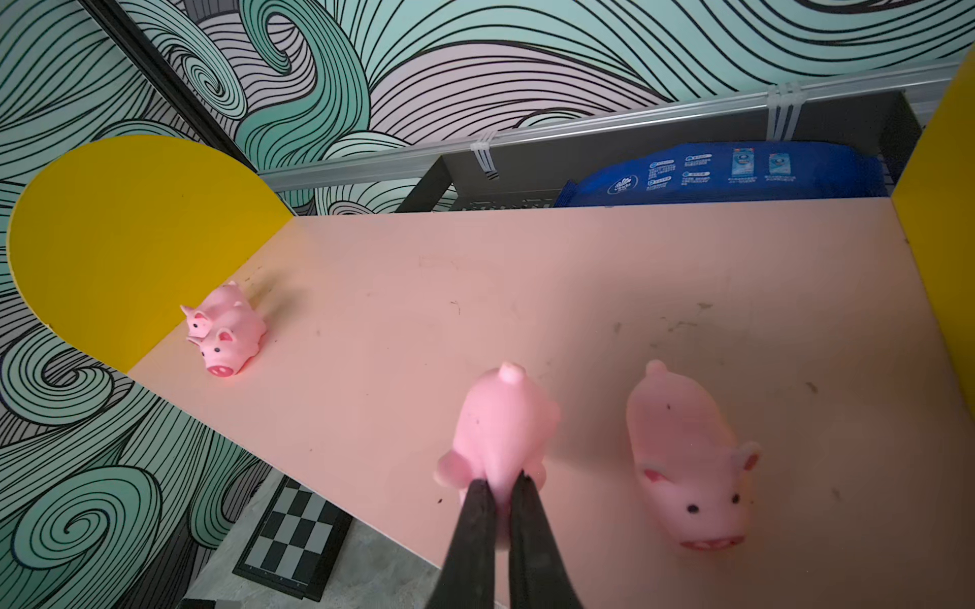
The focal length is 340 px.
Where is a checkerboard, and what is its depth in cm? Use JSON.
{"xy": [289, 556], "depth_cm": 53.7}
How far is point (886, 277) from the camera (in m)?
0.133
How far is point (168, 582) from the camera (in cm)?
59.4
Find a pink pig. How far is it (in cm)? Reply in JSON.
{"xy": [692, 460], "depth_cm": 9.6}
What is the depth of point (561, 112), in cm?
36.2
